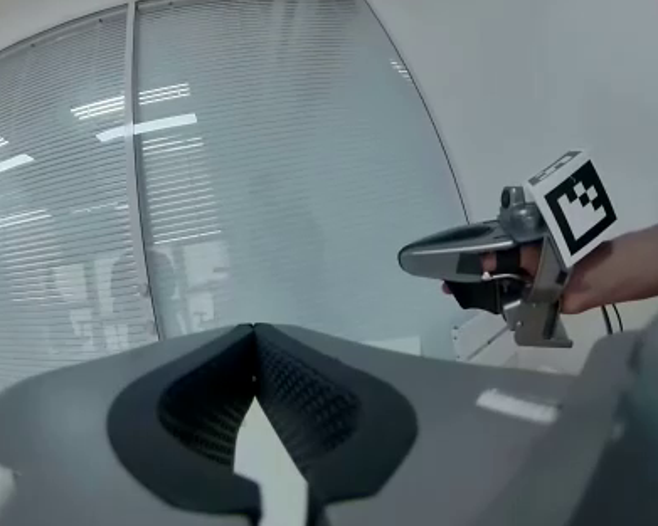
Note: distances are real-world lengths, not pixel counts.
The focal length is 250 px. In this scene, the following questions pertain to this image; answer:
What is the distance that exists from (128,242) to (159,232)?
94mm

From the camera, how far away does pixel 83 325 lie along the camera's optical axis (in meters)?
0.531

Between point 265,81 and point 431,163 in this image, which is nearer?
point 265,81

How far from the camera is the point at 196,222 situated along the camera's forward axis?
25.18 inches

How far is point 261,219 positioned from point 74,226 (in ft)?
1.904

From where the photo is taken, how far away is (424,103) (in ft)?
2.897

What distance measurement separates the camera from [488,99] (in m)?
0.964

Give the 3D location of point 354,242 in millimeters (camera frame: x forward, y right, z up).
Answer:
(783, 77, 59)

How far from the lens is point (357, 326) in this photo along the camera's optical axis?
78.5cm

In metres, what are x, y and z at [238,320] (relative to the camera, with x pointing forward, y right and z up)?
(0.682, -0.243, -0.166)

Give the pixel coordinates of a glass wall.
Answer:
[143,197]

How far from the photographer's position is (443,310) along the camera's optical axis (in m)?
0.881

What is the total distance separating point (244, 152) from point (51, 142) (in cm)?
69.3

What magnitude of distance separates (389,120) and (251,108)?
19.46 inches

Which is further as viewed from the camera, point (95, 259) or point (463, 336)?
point (463, 336)

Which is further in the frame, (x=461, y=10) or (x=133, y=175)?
(x=461, y=10)

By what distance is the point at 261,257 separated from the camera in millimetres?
699

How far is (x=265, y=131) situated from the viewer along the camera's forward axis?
69.8 centimetres
